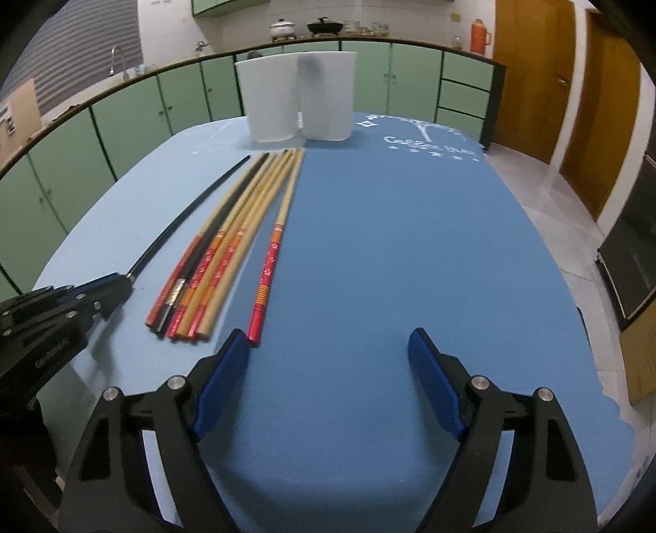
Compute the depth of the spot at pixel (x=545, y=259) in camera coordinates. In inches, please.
It's 6.1 in away.
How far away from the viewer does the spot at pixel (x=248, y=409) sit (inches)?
Looks like 3.9 in.
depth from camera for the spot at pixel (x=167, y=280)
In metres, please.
Its depth is about 0.144 m.
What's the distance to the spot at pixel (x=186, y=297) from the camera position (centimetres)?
Looks like 13.6 cm.
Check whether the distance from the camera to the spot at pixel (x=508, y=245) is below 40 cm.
yep
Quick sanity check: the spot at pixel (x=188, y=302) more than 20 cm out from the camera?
nope
